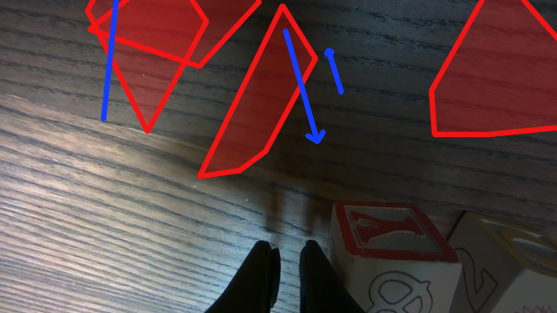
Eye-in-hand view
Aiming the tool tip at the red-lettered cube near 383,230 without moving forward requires 3.1 cm to the right and 1.7 cm up.
